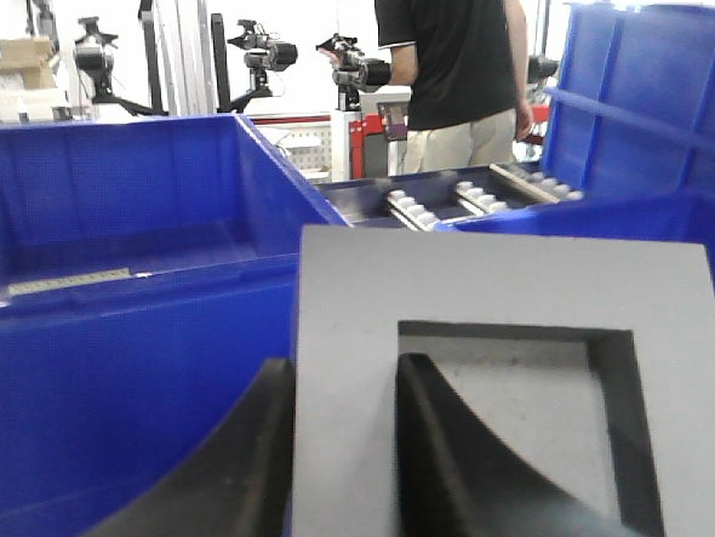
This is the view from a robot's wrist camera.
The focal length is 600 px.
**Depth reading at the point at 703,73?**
87.7 cm

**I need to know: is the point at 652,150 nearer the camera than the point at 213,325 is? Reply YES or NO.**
NO

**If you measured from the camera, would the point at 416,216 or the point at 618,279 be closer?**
the point at 618,279

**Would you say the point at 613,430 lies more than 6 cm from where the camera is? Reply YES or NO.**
YES

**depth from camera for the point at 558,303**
12.9 cm

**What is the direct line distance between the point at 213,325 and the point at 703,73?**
80.4 cm

